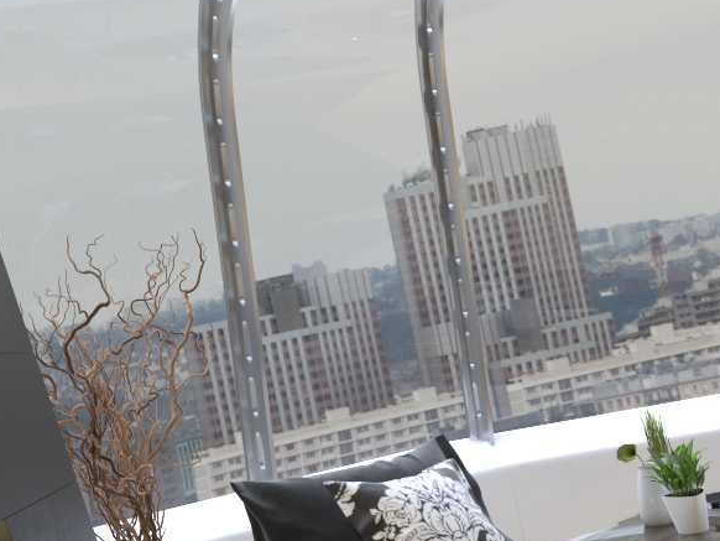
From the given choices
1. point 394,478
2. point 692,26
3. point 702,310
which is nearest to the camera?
point 394,478

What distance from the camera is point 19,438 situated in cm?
306

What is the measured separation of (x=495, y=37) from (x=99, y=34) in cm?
198

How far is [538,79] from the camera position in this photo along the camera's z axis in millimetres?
5684

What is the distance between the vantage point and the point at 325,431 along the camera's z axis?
19.2ft

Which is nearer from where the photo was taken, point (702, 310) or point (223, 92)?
point (223, 92)

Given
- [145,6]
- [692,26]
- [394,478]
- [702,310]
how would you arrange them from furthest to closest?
[702,310] → [692,26] → [145,6] → [394,478]

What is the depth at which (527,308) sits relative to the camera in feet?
19.7

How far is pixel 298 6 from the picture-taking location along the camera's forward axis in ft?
17.3

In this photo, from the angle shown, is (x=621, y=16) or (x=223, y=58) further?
(x=621, y=16)

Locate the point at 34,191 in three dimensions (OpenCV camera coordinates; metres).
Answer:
(-1.52, -0.37, 5.07)

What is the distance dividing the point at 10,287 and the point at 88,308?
78.2 inches

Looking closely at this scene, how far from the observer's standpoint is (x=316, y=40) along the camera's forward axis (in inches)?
214

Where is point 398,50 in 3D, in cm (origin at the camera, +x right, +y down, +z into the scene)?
(19, -111, 564)

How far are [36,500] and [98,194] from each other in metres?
2.36

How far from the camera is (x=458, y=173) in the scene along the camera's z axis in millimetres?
5583

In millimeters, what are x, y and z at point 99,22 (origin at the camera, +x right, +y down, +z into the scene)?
(-1169, -1109, 4923)

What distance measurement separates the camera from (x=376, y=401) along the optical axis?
595 cm

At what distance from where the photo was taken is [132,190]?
5249 millimetres

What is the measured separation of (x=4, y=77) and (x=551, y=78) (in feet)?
8.79

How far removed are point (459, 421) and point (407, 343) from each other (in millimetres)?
583

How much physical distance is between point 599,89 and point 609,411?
175cm

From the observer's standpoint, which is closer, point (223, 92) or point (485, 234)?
point (223, 92)
